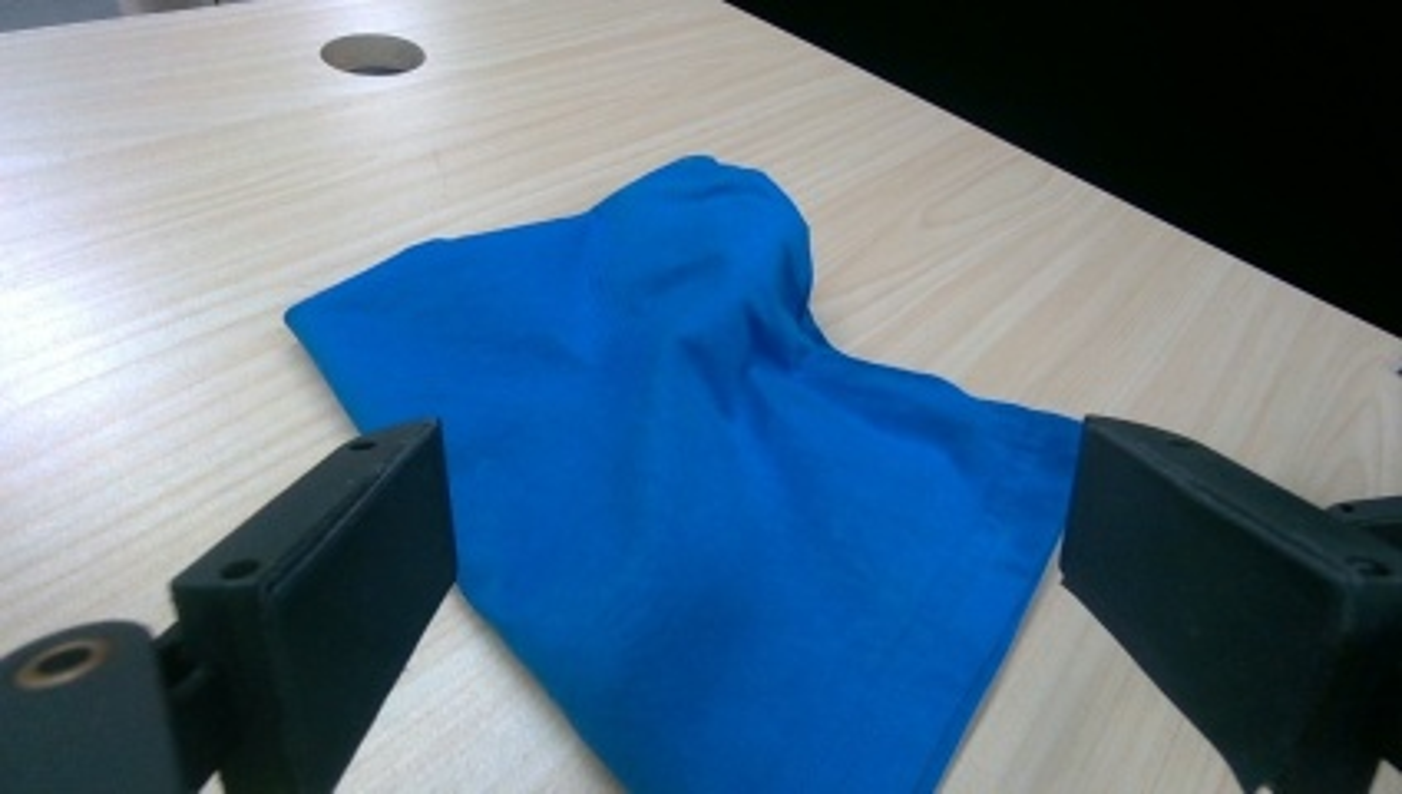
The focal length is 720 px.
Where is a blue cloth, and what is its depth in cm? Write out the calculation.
Pixel: (755, 514)
Opposite edges: (404, 251), (978, 704)
Size in pixels = sqrt((978 - 404)^2 + (704 - 251)^2) = 731 px
True size: about 20.2 cm
Depth = focal length * true size / size in pixels = 720 * 20.2 / 731 = 19.9 cm
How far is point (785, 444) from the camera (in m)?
0.201
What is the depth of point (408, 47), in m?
0.376
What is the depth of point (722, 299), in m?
0.203
